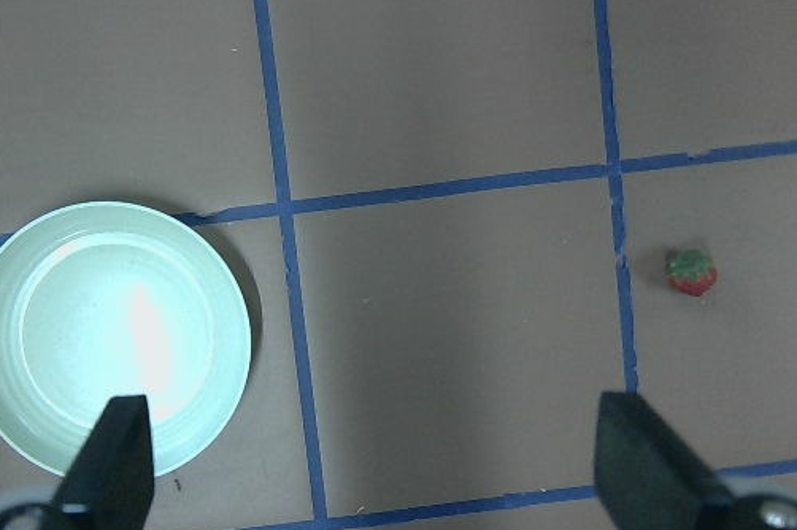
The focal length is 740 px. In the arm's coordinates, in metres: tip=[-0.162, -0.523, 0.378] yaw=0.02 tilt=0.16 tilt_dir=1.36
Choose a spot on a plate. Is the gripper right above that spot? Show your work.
Plate: at (103, 300)
Spot straight below the gripper: (328, 260)
Gap right in the picture ≈ -0.159 m
Gap up in the picture ≈ -0.026 m
Picture right, in the arm's axes = (cos(yaw), sin(yaw)) = (cos(0.02), sin(0.02)) = (1.000, 0.020)
Picture up, in the arm's axes = (-sin(yaw), cos(yaw)) = (-0.020, 1.000)
Move = gap right × picture right + gap up × picture up = -0.159 × (1.000, 0.020) + (-0.026) × (-0.020, 1.000) = (-0.158, -0.029) m
Target = tip + move = (-0.162, -0.523) + (-0.158, -0.029) = (-0.320, -0.552) m
Length of the move = √((-0.158)² + (-0.029)²) = 0.161 m
Lined up (within 0.02 m)? 0.161 ≥ 0.02, so no
